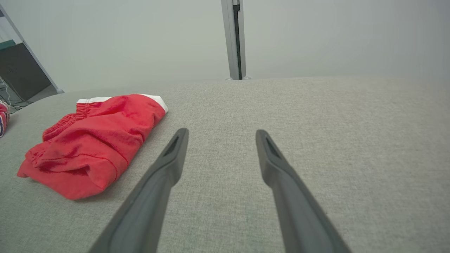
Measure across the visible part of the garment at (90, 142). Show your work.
Actual span ~ 14.8 cm
Opposite edges: (52, 189), (131, 94)
Span in the image = sqrt((131 - 52)**2 + (189 - 94)**2) = 124 px
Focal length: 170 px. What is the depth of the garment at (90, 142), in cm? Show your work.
Distance from the camera = focal length * actual span / span in the image = 170 * 14.8 / 124 = 20.3 cm
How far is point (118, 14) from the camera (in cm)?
61.3
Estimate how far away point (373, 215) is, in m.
0.14
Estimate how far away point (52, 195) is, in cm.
19.2
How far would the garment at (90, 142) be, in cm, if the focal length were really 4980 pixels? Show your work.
Distance from the camera = focal length * actual span / span in the image = 4980 * 14.8 / 124 = 594.4 cm
